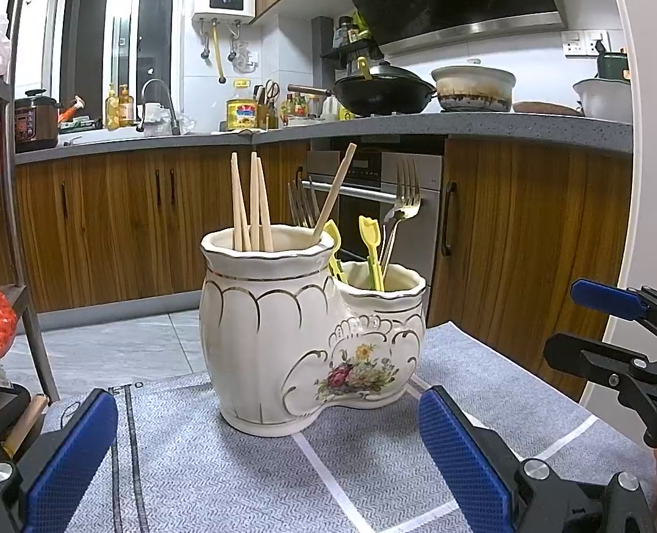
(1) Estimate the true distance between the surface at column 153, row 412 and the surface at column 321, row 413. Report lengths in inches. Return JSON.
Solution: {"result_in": 5.1}
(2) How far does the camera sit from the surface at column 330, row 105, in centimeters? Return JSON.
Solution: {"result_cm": 180.8}
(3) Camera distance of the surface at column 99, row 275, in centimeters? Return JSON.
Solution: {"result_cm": 136.5}
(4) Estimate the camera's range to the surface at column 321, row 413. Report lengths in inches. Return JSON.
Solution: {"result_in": 10.7}
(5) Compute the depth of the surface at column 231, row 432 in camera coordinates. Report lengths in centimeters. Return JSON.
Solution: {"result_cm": 24.0}
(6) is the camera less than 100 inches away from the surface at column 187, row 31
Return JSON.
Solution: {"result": true}
